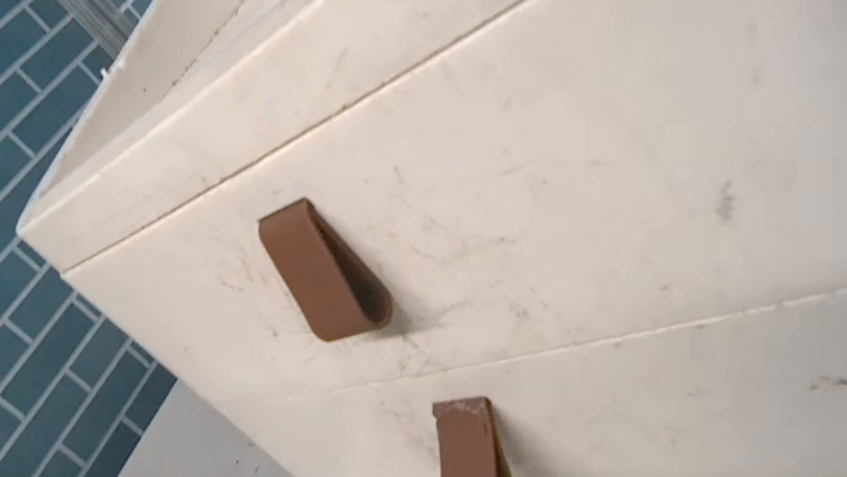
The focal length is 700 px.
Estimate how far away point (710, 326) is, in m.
0.15
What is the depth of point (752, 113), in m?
0.12
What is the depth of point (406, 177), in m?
0.16
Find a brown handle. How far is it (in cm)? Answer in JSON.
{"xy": [341, 297], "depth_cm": 17.8}
